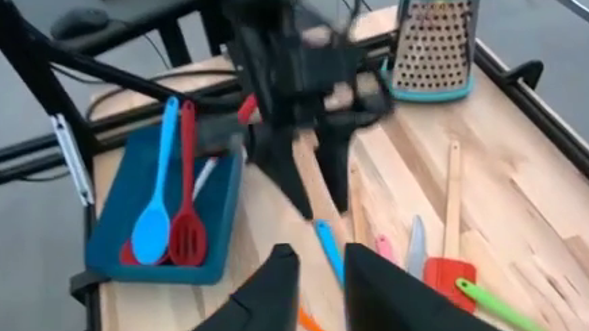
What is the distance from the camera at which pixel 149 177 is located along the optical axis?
0.69m

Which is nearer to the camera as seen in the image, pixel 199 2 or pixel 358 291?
pixel 358 291

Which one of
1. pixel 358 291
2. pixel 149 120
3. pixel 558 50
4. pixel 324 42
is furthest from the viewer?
pixel 558 50

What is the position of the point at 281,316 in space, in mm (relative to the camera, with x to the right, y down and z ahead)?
(-2, 24, 67)

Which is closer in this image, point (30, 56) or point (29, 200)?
point (30, 56)

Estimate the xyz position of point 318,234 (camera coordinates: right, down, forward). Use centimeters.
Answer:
(3.4, 10.1, 63.3)

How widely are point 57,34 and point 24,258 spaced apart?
1.14 metres

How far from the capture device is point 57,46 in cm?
62.6

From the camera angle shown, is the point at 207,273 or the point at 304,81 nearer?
the point at 304,81

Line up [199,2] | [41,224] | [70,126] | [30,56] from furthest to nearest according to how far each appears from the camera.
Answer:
[41,224] → [199,2] → [70,126] → [30,56]

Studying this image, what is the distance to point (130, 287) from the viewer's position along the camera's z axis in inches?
23.94

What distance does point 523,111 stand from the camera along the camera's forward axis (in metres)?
0.74

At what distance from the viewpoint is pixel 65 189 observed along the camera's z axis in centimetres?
185.6

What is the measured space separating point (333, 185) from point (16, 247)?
69.54 inches

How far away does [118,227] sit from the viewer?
0.63 metres

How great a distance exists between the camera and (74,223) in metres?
1.74

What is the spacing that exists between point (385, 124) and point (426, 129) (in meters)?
0.07

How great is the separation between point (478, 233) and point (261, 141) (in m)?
0.39

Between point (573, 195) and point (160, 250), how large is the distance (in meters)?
0.59

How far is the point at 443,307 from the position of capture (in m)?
0.07

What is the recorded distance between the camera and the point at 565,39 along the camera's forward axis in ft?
7.03

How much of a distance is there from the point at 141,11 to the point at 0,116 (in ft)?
5.57

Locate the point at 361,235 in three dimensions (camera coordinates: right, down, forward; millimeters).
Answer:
(95, 101, 623)
